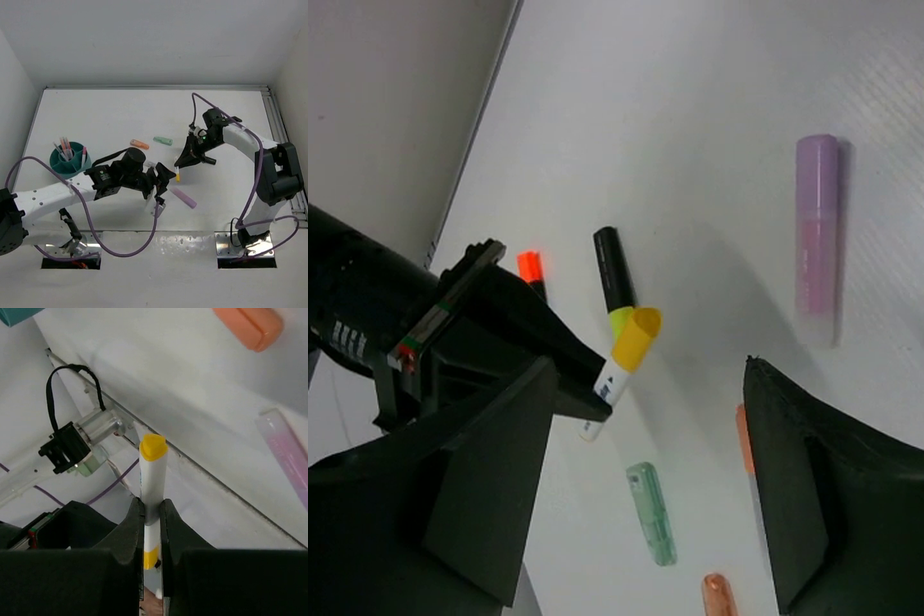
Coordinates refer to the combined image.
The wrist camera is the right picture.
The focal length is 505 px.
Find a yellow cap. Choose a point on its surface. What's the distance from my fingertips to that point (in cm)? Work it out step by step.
Where the fingertips would meet: pixel (645, 371), depth ≈ 14.9 cm
Yellow cap: pixel (636, 336), depth ≈ 18.9 cm
Ahead = object depth - fingertip depth = 18.9 - 14.9 = 4.0 cm
Right of the fingertips ≈ -0.5 cm
Down from the fingertips ≈ -0.8 cm
Distance = √(ahead² + right² + down²) = √(4.0² + (-0.5)² + (-0.8)²) = 4.1 cm
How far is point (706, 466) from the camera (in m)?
0.38
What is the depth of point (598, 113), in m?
0.44
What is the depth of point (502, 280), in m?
0.24
